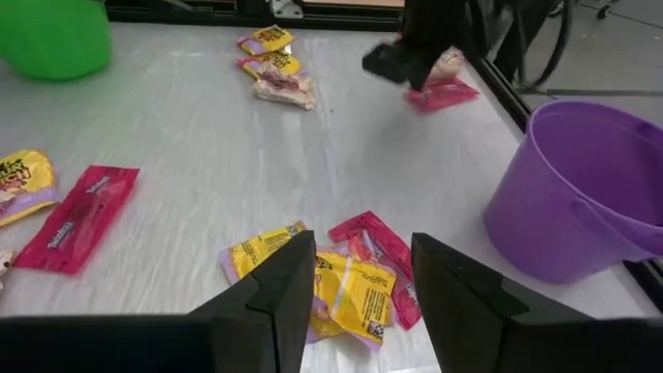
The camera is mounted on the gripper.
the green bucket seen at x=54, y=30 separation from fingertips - 444 mm
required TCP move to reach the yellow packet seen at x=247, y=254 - 85 mm to the left / 97 mm down / 154 mm forward
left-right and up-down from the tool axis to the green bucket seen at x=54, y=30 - 313 mm to the left / 90 mm up
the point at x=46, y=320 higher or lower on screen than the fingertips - lower
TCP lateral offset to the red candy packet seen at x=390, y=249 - 41 mm to the right
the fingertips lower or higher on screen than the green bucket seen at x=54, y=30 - lower
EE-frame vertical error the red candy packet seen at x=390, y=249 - 105 mm down
